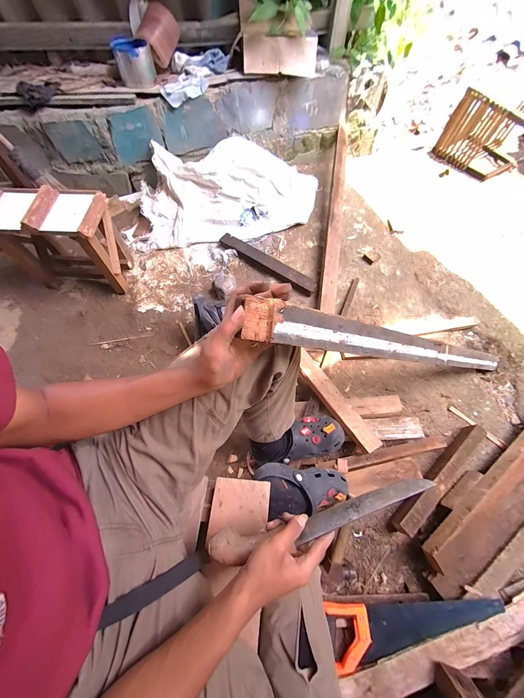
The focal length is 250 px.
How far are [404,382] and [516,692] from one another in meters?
0.672

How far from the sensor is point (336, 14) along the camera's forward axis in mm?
1143

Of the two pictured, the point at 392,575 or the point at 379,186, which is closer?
the point at 392,575

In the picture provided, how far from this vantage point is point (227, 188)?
1.156 meters

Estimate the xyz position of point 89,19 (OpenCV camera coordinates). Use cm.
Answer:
(-78.3, -150.0, 115.4)

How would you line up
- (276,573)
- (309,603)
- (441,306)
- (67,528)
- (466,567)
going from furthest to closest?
(441,306) > (466,567) > (309,603) > (276,573) > (67,528)

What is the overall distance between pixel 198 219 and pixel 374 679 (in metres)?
1.544

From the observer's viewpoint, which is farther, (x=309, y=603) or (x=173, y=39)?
(x=173, y=39)

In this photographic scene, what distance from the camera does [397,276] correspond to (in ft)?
3.523

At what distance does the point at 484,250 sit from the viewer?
122.3 centimetres

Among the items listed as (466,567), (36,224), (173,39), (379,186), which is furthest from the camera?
(379,186)

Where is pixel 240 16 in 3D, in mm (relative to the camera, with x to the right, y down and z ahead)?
(-93, -1462, 1116)

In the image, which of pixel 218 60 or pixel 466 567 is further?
pixel 218 60

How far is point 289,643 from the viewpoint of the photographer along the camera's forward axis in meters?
0.388

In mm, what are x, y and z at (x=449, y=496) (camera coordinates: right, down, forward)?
(525, 415, 711)

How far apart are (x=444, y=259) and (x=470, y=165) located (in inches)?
27.29

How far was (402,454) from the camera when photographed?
722 millimetres

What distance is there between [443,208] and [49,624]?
1.893 metres

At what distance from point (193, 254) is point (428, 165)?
1477mm

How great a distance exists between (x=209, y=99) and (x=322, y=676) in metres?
1.791

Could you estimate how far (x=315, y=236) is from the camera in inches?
46.73

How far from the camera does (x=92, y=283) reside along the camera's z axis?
1.069 metres

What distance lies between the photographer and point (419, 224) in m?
1.348
